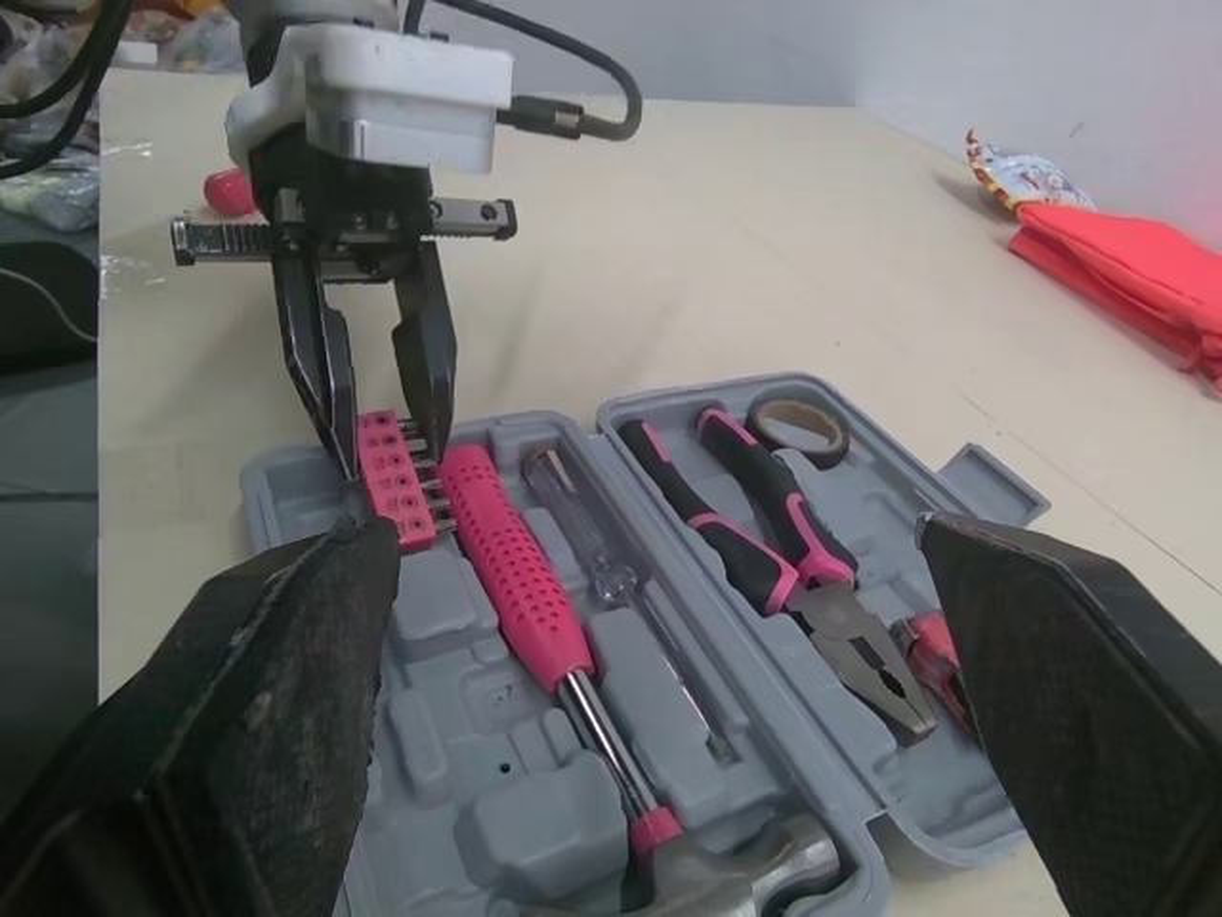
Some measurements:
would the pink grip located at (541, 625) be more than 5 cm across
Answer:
No
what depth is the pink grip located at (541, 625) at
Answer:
21.3 cm
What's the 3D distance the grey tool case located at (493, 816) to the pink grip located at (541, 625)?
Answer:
5.4 cm
